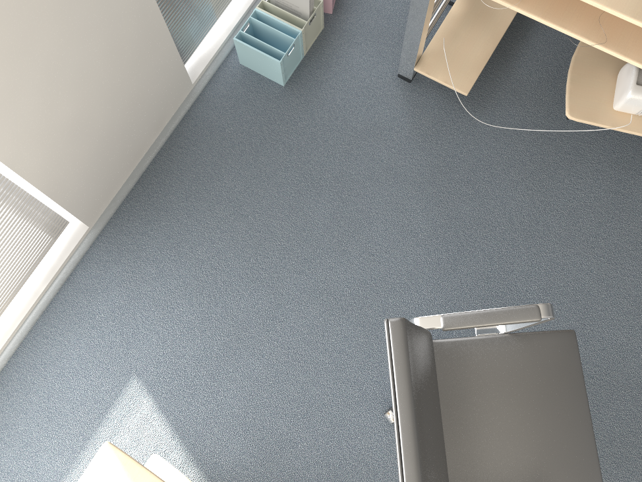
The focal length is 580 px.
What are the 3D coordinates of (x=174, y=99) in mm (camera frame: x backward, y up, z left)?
(-2617, 632, 657)

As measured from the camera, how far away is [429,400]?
1493 mm

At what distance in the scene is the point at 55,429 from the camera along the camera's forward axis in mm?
2332

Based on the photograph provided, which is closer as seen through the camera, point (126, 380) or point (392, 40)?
point (126, 380)

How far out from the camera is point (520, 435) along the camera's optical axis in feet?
5.82

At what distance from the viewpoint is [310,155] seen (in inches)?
104

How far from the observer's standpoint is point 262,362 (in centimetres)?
238

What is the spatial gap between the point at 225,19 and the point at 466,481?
7.34ft

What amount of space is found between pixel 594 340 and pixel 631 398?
25 centimetres

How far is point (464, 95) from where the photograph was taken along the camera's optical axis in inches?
106

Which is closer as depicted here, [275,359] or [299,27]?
[275,359]

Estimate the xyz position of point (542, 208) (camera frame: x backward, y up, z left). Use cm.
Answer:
(-254, 14, -96)

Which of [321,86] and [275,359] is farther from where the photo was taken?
[321,86]

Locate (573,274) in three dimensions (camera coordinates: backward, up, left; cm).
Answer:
(-245, -14, -106)

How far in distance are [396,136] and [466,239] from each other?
22.1 inches

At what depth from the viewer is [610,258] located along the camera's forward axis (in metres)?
2.47

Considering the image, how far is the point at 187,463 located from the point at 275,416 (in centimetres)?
38

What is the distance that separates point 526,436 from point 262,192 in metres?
1.45

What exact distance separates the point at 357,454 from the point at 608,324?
1.15 meters

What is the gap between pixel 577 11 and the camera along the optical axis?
196 centimetres

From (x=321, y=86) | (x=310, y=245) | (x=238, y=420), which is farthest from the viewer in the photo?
(x=321, y=86)

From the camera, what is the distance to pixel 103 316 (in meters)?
2.46

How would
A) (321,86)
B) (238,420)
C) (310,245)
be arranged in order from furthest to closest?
(321,86) → (310,245) → (238,420)
